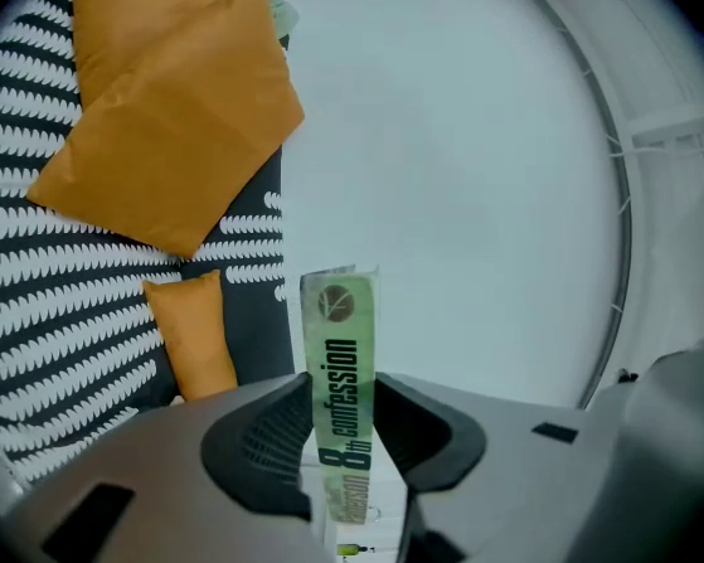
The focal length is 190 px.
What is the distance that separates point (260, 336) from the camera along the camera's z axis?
523 mm

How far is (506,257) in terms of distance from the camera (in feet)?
1.972

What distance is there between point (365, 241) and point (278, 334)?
0.391 metres

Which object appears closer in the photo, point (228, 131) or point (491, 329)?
point (228, 131)

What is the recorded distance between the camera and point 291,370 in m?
0.597

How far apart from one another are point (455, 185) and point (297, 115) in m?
0.524

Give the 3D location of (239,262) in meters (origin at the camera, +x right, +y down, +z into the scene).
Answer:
(-0.303, -0.052, 0.468)

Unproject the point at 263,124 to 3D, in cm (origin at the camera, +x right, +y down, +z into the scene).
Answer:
(-20.1, -36.7, 34.1)

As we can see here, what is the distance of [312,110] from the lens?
1.563 ft

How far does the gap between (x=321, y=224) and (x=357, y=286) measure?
19.35 inches

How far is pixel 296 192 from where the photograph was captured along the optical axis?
520 millimetres

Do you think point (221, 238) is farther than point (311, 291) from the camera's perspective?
Yes

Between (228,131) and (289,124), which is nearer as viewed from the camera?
(228,131)

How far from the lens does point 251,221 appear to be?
1.525ft

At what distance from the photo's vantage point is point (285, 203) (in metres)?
0.522

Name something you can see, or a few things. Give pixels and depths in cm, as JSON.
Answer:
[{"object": "book", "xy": [341, 338], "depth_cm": 9.5}]

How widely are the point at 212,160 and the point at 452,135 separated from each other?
716mm

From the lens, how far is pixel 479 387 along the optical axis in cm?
68.9
